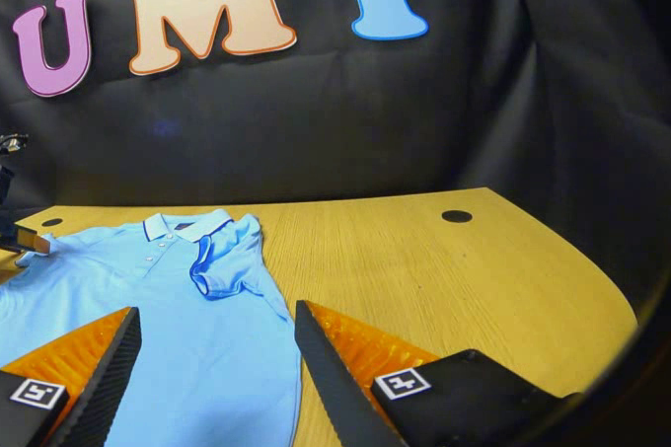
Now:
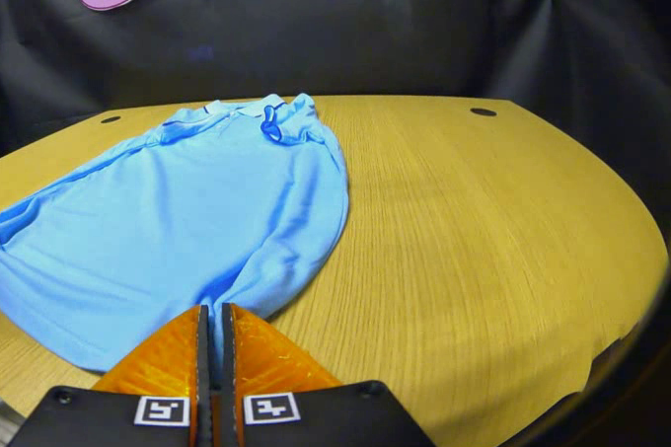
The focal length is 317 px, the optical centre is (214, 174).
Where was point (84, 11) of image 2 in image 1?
[28, 96]
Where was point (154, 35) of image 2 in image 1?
[95, 130]
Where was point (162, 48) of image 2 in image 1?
[103, 146]
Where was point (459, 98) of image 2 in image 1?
[430, 194]
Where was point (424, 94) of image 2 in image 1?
[394, 191]
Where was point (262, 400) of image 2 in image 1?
on the gripper
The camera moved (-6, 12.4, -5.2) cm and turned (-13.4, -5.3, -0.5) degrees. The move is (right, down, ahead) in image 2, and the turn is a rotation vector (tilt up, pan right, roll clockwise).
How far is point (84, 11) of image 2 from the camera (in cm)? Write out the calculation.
In image 1: (28, 96)
Lens distortion: too large to triangulate
Depth: about 74.4 cm
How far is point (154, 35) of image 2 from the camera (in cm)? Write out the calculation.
In image 1: (95, 130)
Lens distortion: too large to triangulate
Depth: about 74.0 cm
